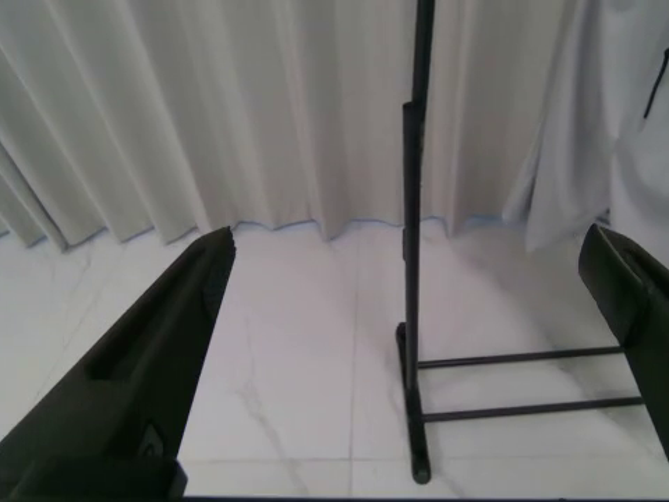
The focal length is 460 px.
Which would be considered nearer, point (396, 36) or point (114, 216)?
point (396, 36)

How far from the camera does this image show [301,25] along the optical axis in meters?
1.138

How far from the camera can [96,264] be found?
1.571m

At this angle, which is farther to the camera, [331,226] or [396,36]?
[331,226]

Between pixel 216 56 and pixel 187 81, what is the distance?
11.4 centimetres

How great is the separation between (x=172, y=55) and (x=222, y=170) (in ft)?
1.255

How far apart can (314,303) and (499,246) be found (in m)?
0.632

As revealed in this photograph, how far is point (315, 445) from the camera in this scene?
104.3cm

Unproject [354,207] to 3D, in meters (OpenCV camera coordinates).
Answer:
(0.078, -0.154, 1.589)

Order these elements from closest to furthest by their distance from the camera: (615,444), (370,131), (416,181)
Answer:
(416,181)
(615,444)
(370,131)

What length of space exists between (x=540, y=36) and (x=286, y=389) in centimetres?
110.4

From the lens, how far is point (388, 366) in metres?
1.169

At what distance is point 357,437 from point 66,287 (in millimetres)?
1061

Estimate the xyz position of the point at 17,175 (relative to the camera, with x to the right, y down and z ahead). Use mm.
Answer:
(-952, -229, 1439)

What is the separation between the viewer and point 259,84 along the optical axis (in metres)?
1.265

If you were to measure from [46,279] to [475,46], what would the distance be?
1.490 m

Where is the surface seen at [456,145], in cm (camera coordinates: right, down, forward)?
(35.8, -30.6, 128.9)

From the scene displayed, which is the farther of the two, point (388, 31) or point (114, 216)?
point (114, 216)

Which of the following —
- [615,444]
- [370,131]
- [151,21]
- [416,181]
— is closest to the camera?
[416,181]

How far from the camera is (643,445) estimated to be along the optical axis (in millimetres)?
956

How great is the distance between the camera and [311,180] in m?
1.423

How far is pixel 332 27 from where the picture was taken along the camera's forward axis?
118.7 centimetres

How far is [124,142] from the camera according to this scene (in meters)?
1.356
